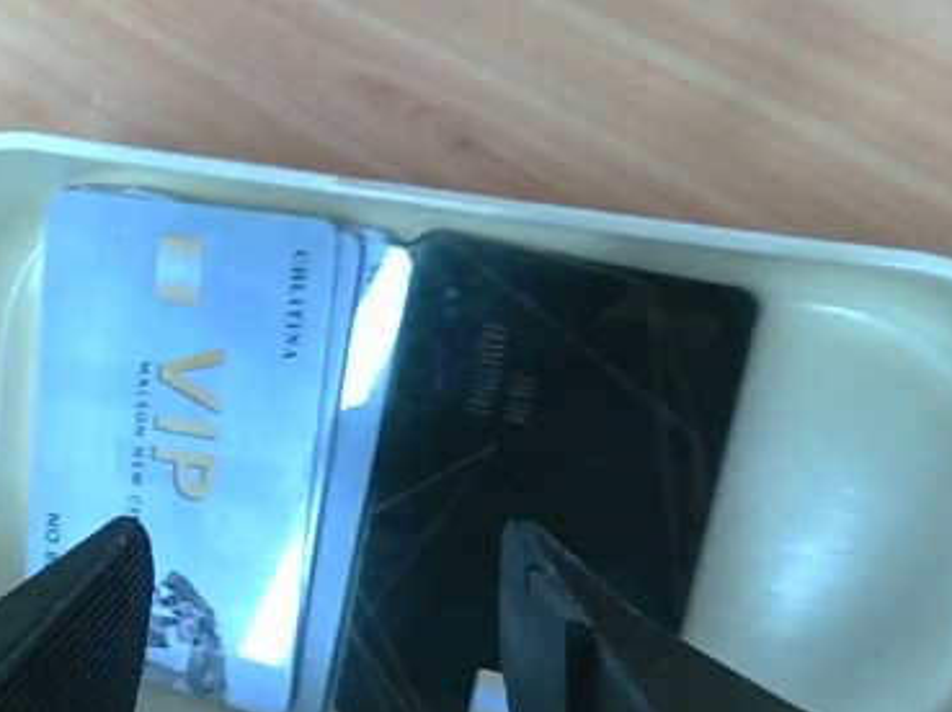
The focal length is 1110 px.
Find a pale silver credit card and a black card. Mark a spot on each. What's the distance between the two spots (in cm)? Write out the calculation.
Pale silver credit card: pixel (184, 313), depth ≈ 19.4 cm
Black card: pixel (566, 385), depth ≈ 17.7 cm
Difference across the image ≈ 6.5 cm
Depth difference = 19.4 - 17.7 = 1.7 cm
Distance = √(difference across the image² + depth difference²) = √(6.5² + 1.7²) = 6.7 cm
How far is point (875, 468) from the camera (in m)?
0.17
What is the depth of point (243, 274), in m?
0.19
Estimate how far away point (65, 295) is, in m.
0.20
